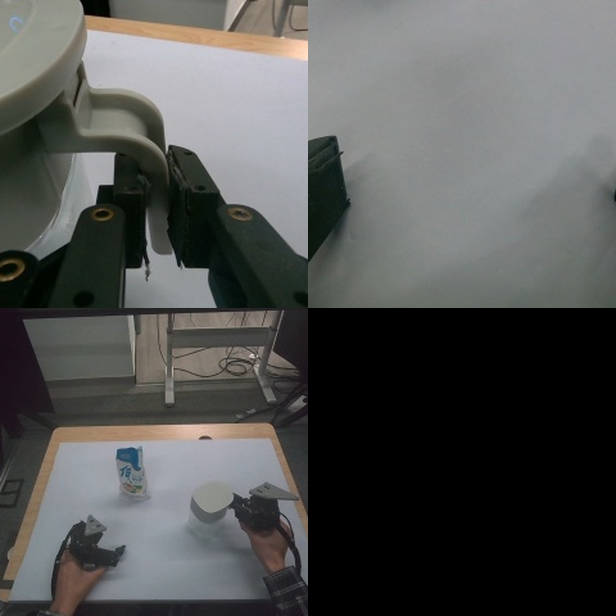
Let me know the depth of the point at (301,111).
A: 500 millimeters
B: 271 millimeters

B: 271 millimeters

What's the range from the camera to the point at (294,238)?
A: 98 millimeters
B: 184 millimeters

B: 184 millimeters

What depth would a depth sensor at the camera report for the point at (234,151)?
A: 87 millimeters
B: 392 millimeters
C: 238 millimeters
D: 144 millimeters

C: 238 millimeters

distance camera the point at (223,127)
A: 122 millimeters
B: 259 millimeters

B: 259 millimeters

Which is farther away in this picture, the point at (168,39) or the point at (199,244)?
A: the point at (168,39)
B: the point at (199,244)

A: the point at (168,39)

